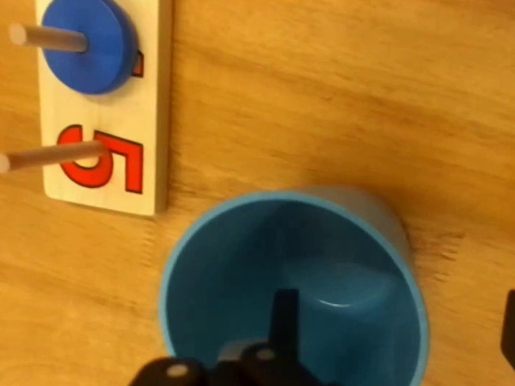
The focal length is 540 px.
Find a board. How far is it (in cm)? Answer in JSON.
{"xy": [118, 181], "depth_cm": 23.4}
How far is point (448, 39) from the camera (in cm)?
19.7
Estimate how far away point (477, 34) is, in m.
0.194
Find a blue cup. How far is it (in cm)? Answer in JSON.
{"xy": [313, 240], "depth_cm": 23.2}
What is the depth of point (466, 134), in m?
0.206
